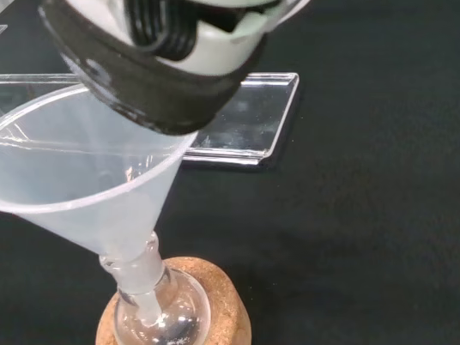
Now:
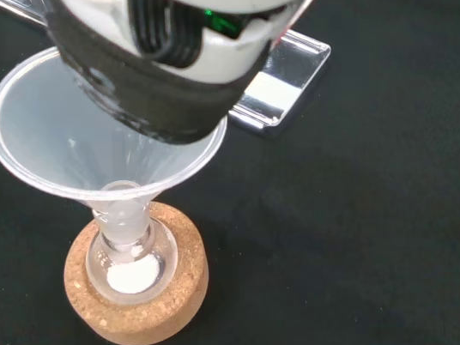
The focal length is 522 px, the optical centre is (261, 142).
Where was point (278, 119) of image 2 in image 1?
[270, 149]
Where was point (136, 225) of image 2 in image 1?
[149, 262]
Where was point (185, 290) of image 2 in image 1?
[226, 330]
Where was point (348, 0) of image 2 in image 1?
[300, 33]
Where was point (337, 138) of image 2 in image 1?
[332, 147]
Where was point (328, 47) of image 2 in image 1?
[295, 75]
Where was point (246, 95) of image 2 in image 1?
[232, 139]
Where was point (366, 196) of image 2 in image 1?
[380, 187]
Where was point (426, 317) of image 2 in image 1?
out of view
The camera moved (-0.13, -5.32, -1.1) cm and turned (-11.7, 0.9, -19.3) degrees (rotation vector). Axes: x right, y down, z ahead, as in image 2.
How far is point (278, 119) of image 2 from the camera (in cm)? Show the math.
Match in image 1: (270, 149)
Lens distortion: small
Corrected for the turn = (270, 149) rotated by (11.7, -0.9, 19.3) degrees = (277, 45)
Parallax in y = 45 - 119 = -74 px
Pixels from centre = 45 - 142 = -97 px
Depth = (focal length * move down - pixels from centre * move ahead) / parallax = (522 * (-5.32) - (-97) * (-1.1)) / (-74) = (-2777.04 - 106.7) / (-74) = -2883.74 / (-74) = 39.0 cm
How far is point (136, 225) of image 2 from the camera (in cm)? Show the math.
Match in image 1: (149, 262)
Lens distortion: small
Corrected for the turn = (149, 262) rotated by (11.7, -0.9, 19.3) degrees = (127, 111)
Parallax in y = 111 - 225 = -114 px
Pixels from centre = 111 - 142 = -31 px
Depth = (focal length * move down - pixels from centre * move ahead) / parallax = (522 * (-5.32) - (-31) * (-1.1)) / (-114) = (-2777.04 - 34.1) / (-114) = -2811.14 / (-114) = 24.7 cm
